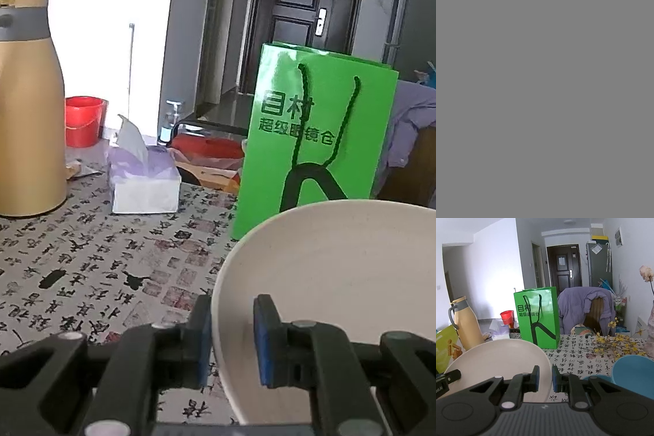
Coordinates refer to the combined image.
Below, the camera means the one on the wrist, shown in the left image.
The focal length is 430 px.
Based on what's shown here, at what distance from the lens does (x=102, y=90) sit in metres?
3.10

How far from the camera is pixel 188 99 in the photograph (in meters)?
3.54

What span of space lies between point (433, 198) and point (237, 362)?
1213 millimetres

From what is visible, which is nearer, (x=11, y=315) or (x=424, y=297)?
(x=424, y=297)

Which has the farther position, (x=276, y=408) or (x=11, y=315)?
(x=11, y=315)

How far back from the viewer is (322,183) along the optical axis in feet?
1.91

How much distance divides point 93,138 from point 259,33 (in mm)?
2788

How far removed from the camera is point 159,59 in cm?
287.2

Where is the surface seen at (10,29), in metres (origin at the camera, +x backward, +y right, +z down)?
(-0.509, -0.291, -0.258)

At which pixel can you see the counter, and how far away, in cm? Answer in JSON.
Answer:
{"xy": [54, 271], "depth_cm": 52.6}

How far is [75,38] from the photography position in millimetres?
2949

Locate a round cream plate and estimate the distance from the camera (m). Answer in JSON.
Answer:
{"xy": [412, 306], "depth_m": 0.220}

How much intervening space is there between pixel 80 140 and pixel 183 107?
0.93 meters

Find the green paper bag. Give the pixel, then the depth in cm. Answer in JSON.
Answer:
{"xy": [314, 138], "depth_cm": 55.9}

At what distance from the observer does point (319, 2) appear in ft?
14.74

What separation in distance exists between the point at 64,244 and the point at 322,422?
0.56m

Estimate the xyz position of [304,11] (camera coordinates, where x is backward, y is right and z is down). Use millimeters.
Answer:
(-4583, 1009, -2411)

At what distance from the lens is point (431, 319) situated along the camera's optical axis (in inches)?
8.51

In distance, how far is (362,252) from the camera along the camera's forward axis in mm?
231

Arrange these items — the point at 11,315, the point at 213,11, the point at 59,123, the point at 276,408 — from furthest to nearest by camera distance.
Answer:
the point at 213,11, the point at 59,123, the point at 11,315, the point at 276,408
